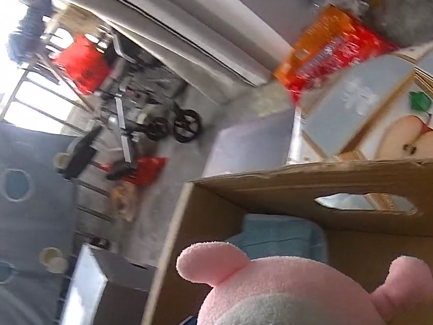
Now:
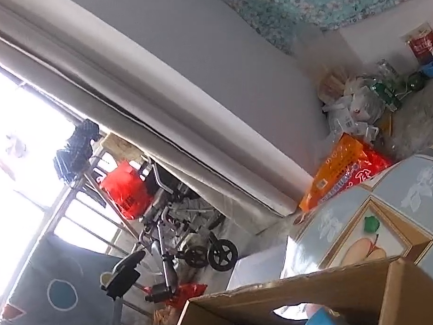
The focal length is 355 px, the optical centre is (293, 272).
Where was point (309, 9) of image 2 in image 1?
out of view
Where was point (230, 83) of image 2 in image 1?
out of view
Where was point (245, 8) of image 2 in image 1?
out of view
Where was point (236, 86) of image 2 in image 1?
out of view
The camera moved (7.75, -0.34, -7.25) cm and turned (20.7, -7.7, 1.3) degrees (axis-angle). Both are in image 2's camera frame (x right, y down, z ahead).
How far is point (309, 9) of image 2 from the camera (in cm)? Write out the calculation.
Match in image 1: out of view, so can't triangulate
Depth ≈ 121.0 cm
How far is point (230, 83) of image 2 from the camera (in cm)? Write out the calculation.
Match in image 1: out of view, so can't triangulate
Depth ≈ 127.3 cm
